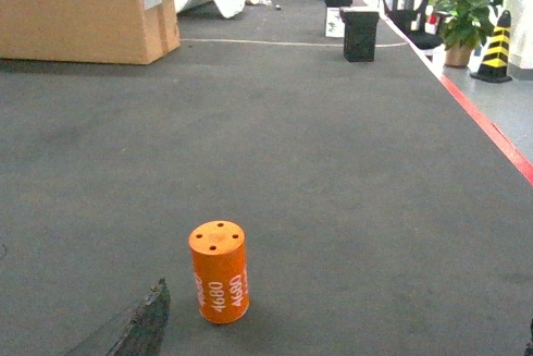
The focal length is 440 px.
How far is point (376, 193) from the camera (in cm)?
59.3
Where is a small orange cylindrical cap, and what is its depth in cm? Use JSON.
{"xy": [221, 272], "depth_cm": 35.2}
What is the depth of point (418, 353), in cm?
36.2
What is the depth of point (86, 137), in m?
0.743
